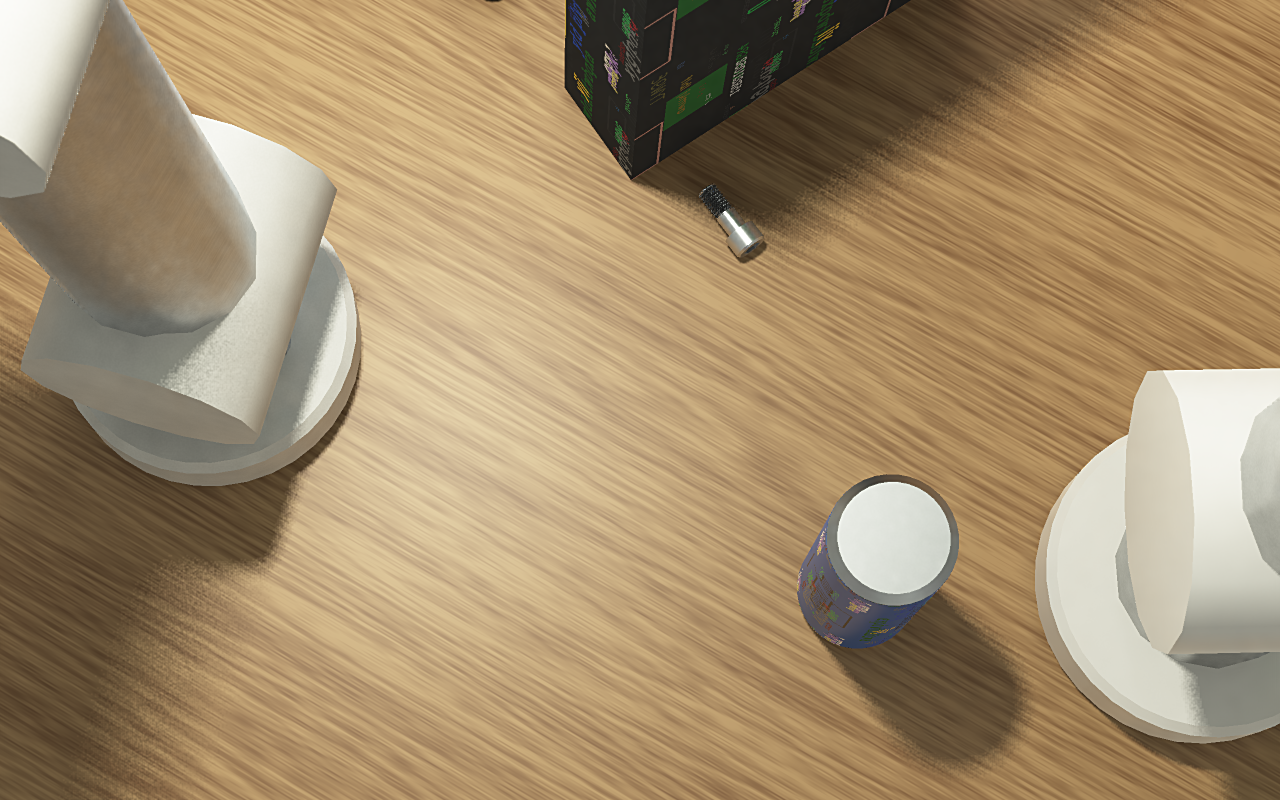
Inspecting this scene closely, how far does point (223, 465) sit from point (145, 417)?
0.054m

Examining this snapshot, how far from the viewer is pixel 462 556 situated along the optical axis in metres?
1.114

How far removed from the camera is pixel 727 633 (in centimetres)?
111.0

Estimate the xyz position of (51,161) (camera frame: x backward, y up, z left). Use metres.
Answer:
(-0.718, 0.069, 0.169)

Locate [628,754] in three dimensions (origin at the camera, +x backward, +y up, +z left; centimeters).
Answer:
(-109.6, -15.6, 0.5)

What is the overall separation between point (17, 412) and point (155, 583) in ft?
0.333

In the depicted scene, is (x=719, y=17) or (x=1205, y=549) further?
(x=719, y=17)

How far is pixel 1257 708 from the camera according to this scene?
1.074 meters

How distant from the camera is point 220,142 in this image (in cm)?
99.1

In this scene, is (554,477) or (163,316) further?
(554,477)

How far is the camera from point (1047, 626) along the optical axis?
3.615ft

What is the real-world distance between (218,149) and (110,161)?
17.9cm

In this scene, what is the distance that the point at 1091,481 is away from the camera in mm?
1095

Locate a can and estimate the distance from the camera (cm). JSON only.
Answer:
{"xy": [877, 560], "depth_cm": 98.3}

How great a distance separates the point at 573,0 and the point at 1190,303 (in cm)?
32.5

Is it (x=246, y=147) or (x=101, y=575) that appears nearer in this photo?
(x=246, y=147)

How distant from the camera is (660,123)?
1.104 m

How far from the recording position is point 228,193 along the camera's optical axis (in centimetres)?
94.1
